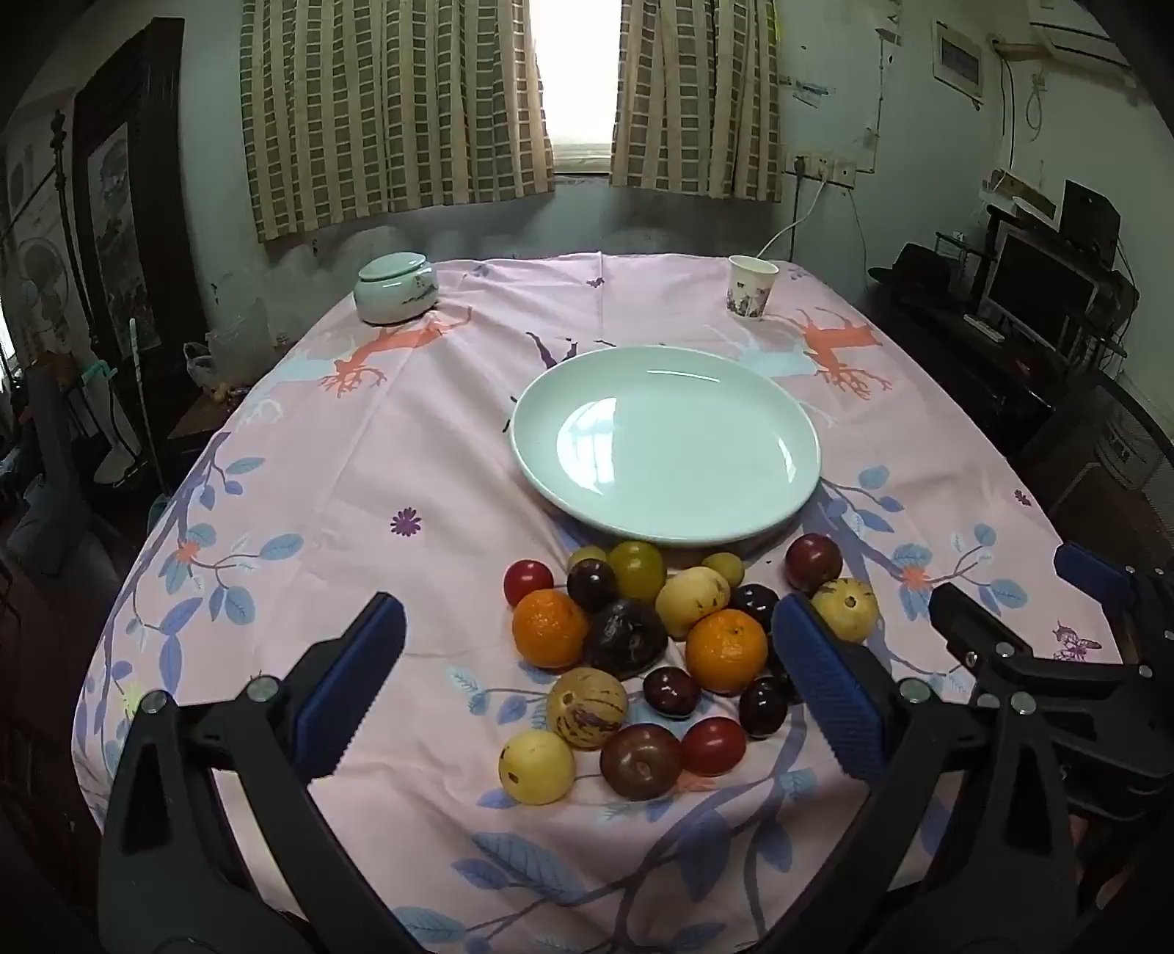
Operator: Which of the paper cup and the pale yellow fruit near column 698, row 591 is at the greater distance from the camera?
Robot: paper cup
Operator: Which of the white jar and the white plate is at the greater distance from the camera?
Robot: white jar
Operator: Need to know how long the pale yellow fruit near column 698, row 591 is before moving on. In millimetres, please. No need to be exact. Leave out the unit.
Robot: 42
